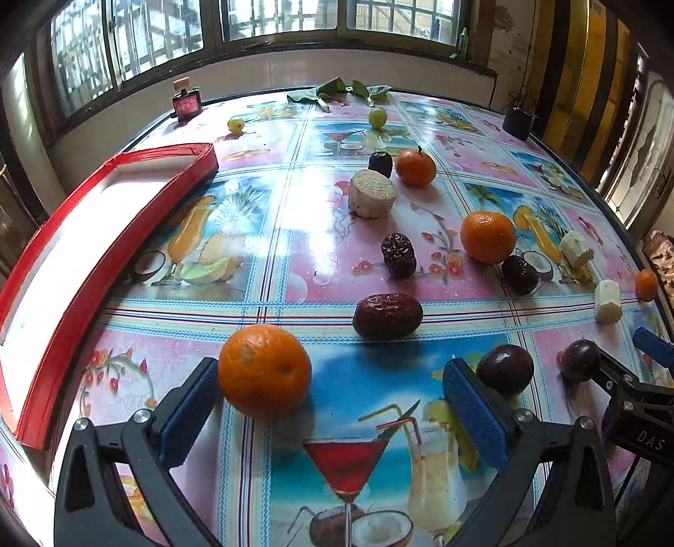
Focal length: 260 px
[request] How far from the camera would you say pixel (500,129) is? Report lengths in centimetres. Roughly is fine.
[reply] 36
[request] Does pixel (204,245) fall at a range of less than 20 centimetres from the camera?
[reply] yes
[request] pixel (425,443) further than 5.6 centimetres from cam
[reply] yes
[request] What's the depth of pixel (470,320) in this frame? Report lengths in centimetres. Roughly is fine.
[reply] 12
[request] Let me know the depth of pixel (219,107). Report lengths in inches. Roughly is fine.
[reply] 16
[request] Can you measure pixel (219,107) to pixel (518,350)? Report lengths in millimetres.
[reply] 568
